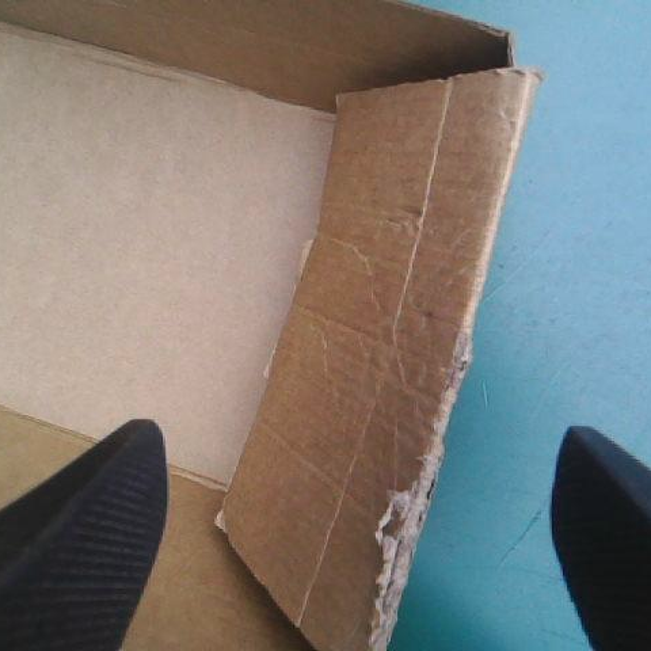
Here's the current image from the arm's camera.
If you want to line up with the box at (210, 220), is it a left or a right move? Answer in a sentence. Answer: Horizontally, the box is offset from the gripper to the left.
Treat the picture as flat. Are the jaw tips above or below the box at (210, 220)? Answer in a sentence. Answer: The jaw tips appear below the box at (210, 220) in the picture.
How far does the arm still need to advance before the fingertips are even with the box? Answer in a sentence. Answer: Along the gripper's pointing direction, the box lies ahead of the fingertips by 195 millimeters.
